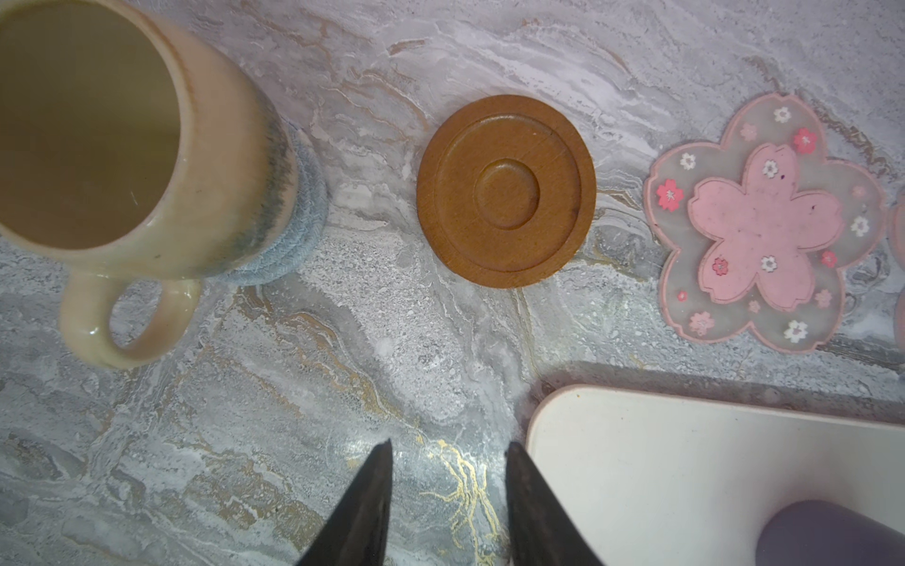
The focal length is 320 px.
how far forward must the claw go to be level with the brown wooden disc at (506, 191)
5.4 inches

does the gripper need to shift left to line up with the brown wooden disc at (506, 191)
Nope

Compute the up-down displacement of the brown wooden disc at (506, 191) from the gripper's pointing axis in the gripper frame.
Up 1.7 inches

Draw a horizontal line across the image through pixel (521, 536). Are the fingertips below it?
Nope

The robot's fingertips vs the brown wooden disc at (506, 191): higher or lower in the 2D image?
Lower

